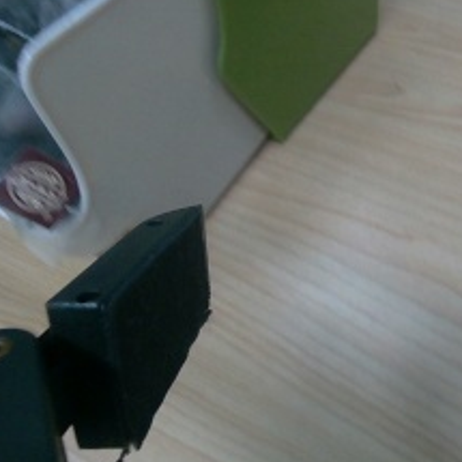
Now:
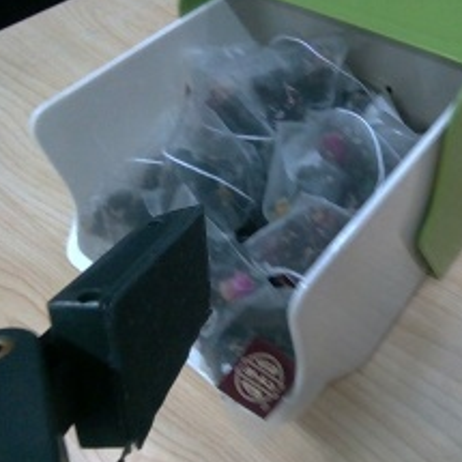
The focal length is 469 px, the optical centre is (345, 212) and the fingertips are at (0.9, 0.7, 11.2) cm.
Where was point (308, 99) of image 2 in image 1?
out of view
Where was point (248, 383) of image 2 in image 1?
[23, 192]
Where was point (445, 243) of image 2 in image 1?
[277, 98]
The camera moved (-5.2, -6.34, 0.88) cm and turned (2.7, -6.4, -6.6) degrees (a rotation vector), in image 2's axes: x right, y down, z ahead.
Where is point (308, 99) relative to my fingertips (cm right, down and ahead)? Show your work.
In image 1: out of view, so can't triangulate
Estimated depth ≈ 20.3 cm
Right of the camera = (x - centre x) × depth / focal length = (308 - 345) × 20.3 / 469 = -1.6 cm
Down from the camera = (y - centre y) × depth / focal length = (99 - 212) × 20.3 / 469 = -4.9 cm
From the fingertips = (right, down, depth) - fingertips = (-1.6, -4.9, 20.3) - (0.9, 0.7, 11.2) = (-2.5, -5.6, 9.1) cm
Is that point where the fingertips would close? no
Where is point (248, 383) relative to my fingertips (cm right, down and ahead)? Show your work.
In image 1: (23, 192)
Lens distortion: small
Without the rotation = (23, 192) rotated by (-2.7, 6.4, 6.6) degrees = (98, 183)
Parallax in y = 183 - 383 = -200 px
Pixels from centre = 183 - 212 = -29 px
Depth = (focal length × move down - pixels from centre × move ahead) / parallax = (469 × (-6.34) - (-29) × 0.88) / (-200) = (-2973.46 - (-25.52)) / (-200) = -2947.94 / (-200) = 14.7 cm
Right of the camera = (x - centre x) × depth / focal length = (248 - 345) × 14.7 / 469 = -3.0 cm
Down from the camera = (y - centre y) × depth / focal length = (383 - 212) × 14.7 / 469 = 5.4 cm
From the fingertips = (right, down, depth) - fingertips = (-3.0, 5.4, 14.7) - (0.9, 0.7, 11.2) = (-3.9, 4.7, 3.5) cm
Is that point where the fingertips would close? no
